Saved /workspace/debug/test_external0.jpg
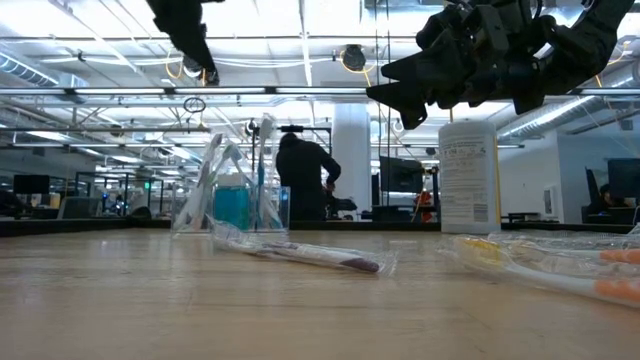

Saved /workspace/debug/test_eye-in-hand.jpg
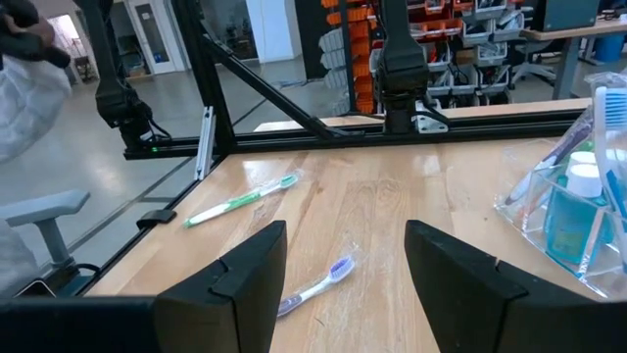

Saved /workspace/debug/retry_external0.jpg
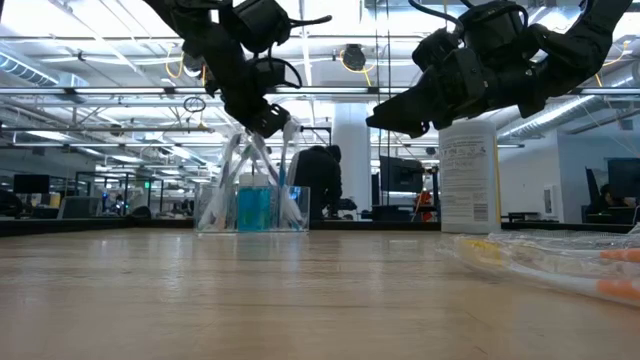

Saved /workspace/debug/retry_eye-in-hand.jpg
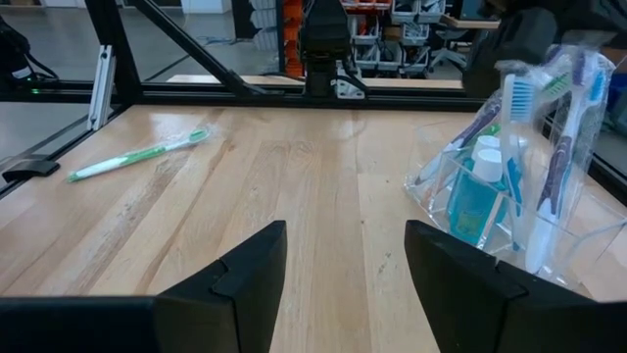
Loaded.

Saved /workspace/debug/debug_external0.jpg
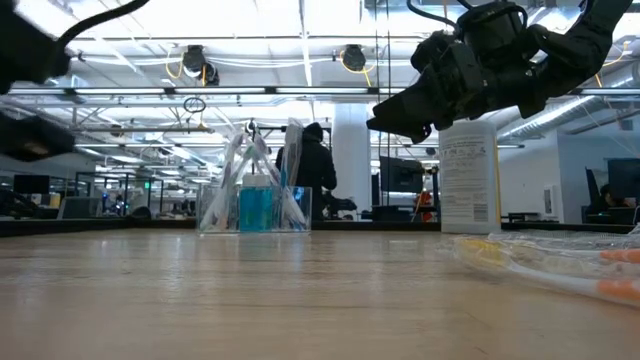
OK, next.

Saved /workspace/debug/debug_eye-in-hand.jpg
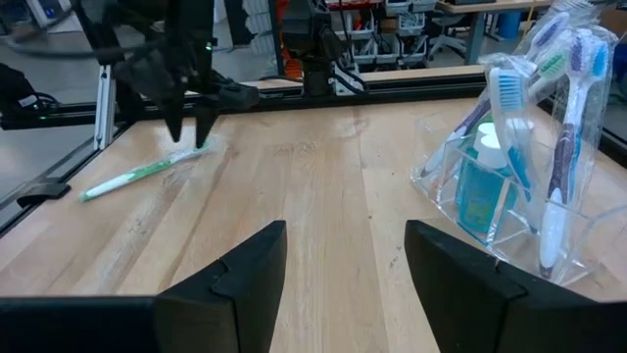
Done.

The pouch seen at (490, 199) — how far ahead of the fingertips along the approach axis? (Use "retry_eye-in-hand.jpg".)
approx. 15.1 cm
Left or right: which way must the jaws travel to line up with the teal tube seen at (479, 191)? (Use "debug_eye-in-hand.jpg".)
right
